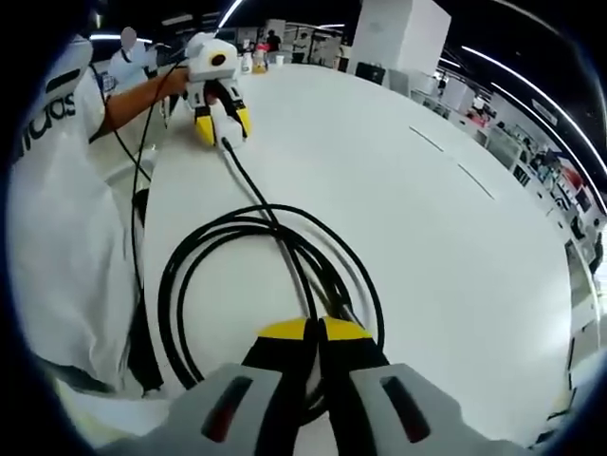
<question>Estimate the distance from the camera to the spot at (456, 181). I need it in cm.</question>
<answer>30.4 cm.</answer>
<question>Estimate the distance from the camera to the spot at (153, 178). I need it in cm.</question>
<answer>19.7 cm.</answer>
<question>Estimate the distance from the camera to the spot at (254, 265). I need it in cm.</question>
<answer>15.1 cm.</answer>
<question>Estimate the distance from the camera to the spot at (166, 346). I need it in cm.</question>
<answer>9.1 cm.</answer>
